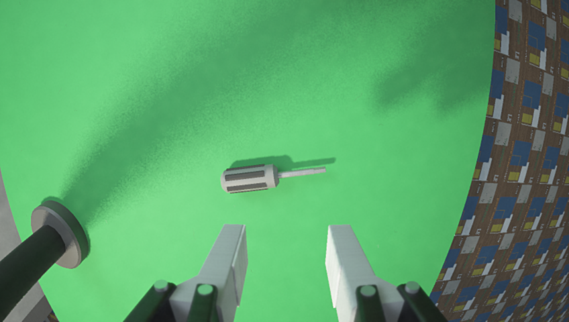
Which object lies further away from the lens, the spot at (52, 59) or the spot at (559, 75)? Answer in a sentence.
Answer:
The spot at (559, 75) is further.
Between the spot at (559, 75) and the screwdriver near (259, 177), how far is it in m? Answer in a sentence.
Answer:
I get 1.423 m.
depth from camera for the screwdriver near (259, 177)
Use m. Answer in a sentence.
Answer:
I'd say 0.222 m.
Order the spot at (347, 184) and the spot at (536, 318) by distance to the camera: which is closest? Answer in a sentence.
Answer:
The spot at (347, 184) is nearer.
